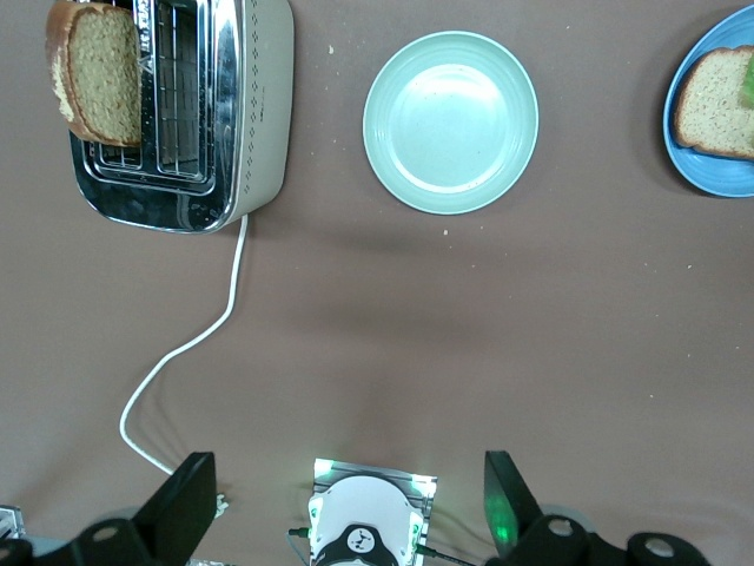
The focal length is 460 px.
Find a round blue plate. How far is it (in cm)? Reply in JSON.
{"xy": [451, 114], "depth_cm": 53.0}
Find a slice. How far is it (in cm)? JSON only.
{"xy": [92, 47], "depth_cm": 34.7}
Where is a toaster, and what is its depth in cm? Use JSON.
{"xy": [216, 58], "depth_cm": 36.6}
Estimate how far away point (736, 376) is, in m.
0.621
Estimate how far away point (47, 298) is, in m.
0.662
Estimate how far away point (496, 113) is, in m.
0.525
